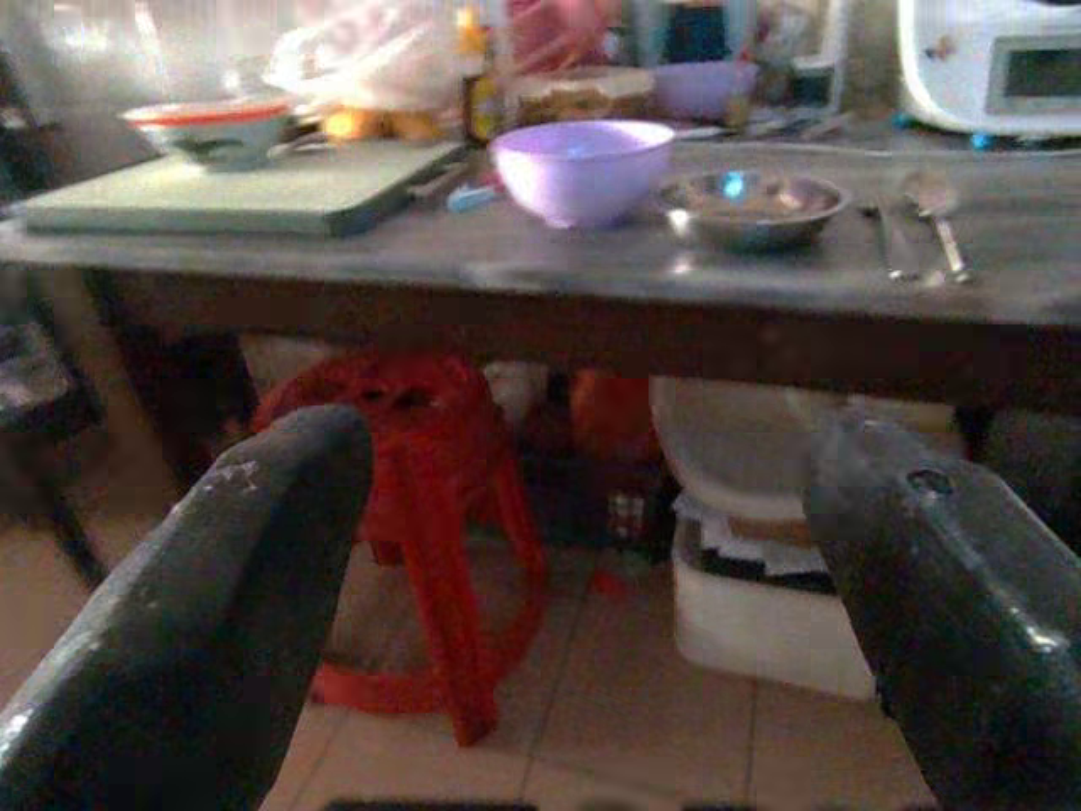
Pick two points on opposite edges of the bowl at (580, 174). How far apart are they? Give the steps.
Actual size ≈ 12.1 cm
Endpoints: (499, 174), (664, 174)
Apparent size = 664 - 499 = 165 px
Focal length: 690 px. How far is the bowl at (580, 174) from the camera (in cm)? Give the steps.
Distance from the camera = focal length × actual size / apparent size = 690 × 12.1 / 165 = 50.6 cm
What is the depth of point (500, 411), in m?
0.869
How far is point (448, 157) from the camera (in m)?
0.686
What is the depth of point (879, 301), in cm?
41.5
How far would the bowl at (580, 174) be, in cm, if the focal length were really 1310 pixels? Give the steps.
Distance from the camera = focal length × actual size / apparent size = 1310 × 12.1 / 165 = 96.1 cm
